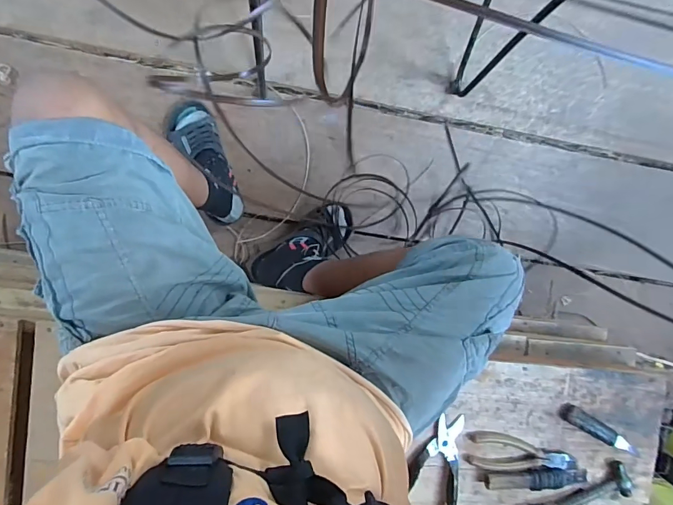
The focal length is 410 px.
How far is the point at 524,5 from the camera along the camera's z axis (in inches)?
34.96

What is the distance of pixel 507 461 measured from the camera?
645mm

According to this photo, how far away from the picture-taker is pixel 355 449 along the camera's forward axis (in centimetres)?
30.9

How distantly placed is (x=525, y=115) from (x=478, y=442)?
2.317ft

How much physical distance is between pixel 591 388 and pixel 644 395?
0.294 feet

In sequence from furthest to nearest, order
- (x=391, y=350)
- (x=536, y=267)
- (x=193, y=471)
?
(x=536, y=267) → (x=391, y=350) → (x=193, y=471)

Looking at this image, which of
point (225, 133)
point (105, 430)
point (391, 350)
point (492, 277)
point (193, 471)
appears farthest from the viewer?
point (225, 133)

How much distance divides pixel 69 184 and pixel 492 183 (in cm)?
84.2

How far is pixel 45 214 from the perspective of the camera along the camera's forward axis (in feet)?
1.235

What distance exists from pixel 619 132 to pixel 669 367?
61.3 centimetres

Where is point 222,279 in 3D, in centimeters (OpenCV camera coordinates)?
(-14.0, 3.3, 49.4)

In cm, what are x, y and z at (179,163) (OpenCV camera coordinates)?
(-22.4, -12.5, 57.6)

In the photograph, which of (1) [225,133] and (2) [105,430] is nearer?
(2) [105,430]

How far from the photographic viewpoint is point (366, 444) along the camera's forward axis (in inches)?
12.59

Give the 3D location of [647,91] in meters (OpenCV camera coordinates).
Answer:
(0.689, -0.357, 0.992)

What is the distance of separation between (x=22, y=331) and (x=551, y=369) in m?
0.758

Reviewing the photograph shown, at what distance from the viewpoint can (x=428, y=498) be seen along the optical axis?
62.0 cm

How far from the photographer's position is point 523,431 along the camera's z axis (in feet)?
2.117

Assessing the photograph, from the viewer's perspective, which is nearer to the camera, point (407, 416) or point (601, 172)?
point (407, 416)

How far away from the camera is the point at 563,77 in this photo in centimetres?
97.1

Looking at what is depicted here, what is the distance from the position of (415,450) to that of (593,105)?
863mm

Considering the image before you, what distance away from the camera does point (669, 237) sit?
1.085 meters

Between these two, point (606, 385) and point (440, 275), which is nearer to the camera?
point (440, 275)
